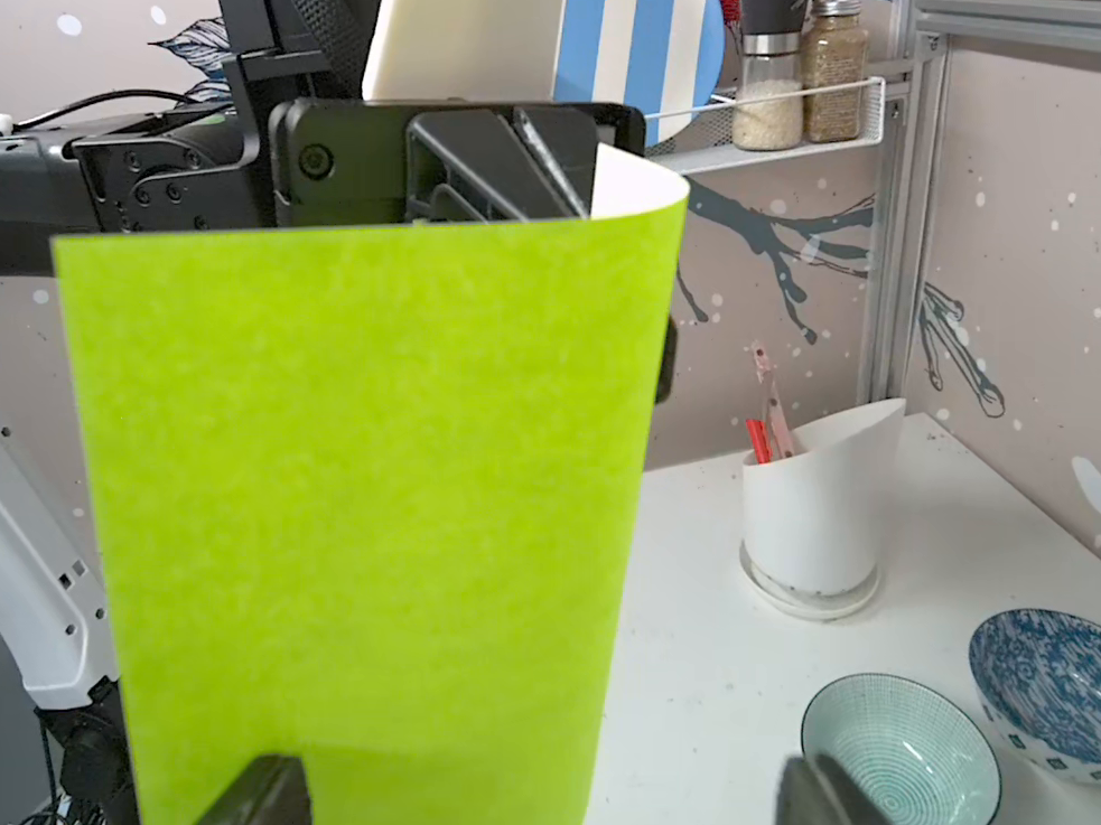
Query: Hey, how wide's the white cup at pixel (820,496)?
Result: 11.0 centimetres
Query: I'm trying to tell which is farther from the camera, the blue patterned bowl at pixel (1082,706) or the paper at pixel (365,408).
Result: The blue patterned bowl
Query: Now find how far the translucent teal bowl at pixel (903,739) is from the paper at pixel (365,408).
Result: 54.4 centimetres
